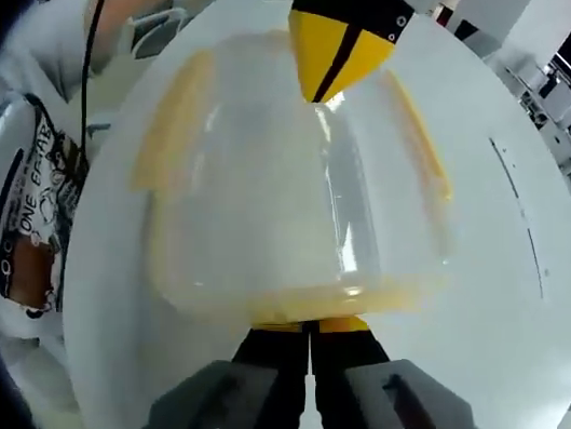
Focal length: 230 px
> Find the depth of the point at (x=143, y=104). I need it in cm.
20.4 centimeters
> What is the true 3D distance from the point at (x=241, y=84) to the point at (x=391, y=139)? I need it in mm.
177 millimeters
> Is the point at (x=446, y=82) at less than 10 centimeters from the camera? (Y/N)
N
